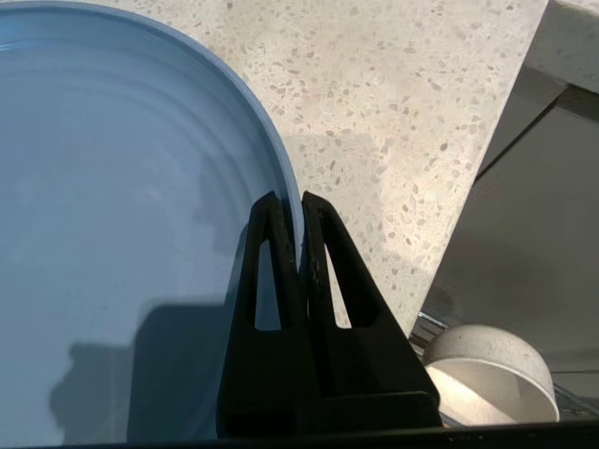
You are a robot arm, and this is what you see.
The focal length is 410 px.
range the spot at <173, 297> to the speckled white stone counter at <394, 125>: 11.4 centimeters
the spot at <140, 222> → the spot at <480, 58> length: 16.6 centimeters
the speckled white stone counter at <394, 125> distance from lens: 17.6 centimeters
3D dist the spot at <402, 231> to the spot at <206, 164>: 8.0 centimeters
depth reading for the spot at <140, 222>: 15.4 centimeters
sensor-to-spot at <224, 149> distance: 15.5 centimeters
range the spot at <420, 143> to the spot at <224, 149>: 8.1 centimeters
